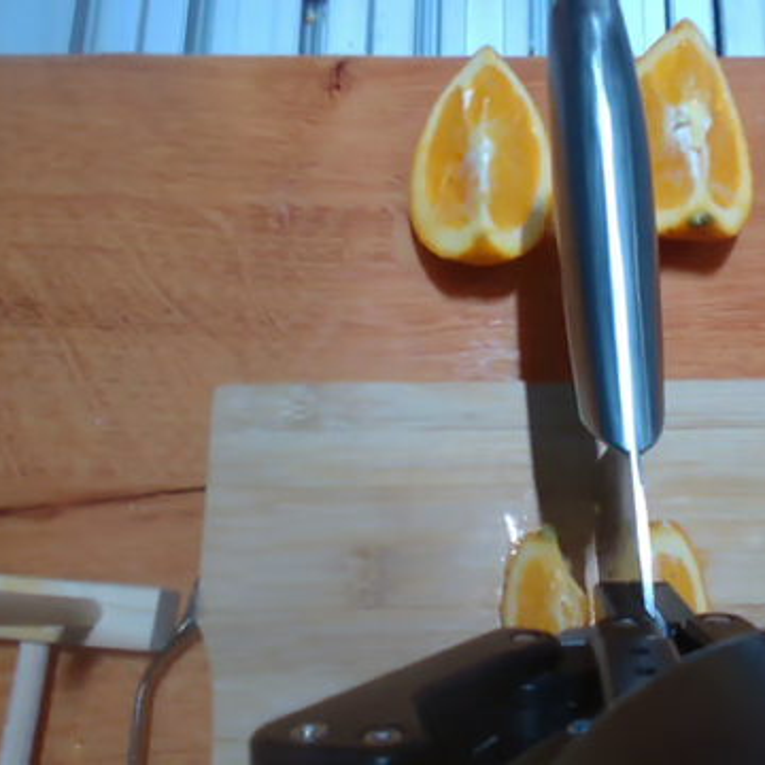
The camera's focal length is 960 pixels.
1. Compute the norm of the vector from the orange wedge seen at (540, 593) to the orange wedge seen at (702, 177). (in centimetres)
14.9 cm.
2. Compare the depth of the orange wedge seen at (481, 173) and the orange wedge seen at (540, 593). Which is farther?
The orange wedge seen at (481, 173).
